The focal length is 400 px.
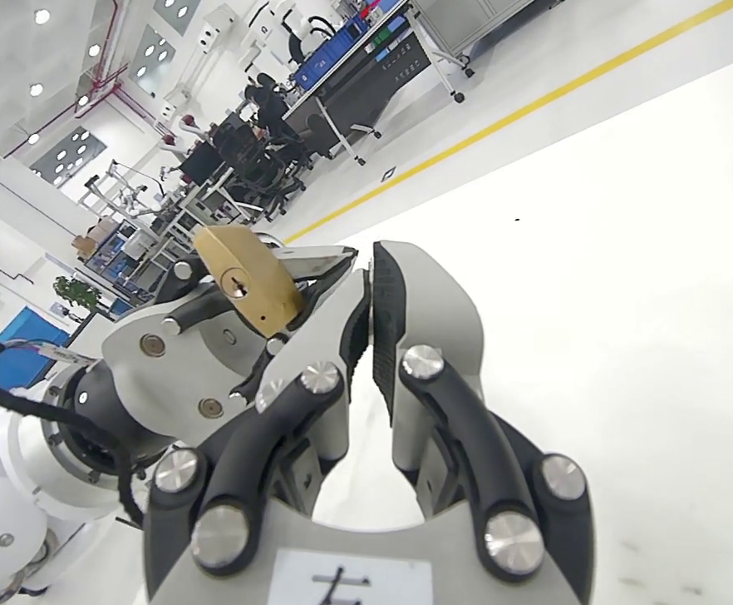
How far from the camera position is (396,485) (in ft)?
0.97

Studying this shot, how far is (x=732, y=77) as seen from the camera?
0.27m

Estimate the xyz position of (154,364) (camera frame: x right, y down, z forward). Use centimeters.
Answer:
(-11.0, 3.3, 20.6)

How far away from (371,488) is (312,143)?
428.4 cm

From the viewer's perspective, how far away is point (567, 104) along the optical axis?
170.5 centimetres

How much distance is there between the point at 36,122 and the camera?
5.19m

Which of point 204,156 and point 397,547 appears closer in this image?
point 397,547

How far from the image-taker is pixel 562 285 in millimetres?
286

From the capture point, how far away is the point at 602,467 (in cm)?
20.8

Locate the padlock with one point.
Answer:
(248, 285)

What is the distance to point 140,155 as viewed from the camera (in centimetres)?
609.9

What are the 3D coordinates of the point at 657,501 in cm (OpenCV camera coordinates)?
(13.3, 9.1, 18.4)

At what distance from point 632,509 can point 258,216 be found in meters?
5.53

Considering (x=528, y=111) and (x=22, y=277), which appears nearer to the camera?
(x=528, y=111)

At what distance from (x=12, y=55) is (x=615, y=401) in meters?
6.20

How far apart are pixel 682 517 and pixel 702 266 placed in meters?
0.14

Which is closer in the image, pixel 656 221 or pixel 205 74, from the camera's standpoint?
pixel 656 221

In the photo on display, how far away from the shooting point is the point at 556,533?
0.07m
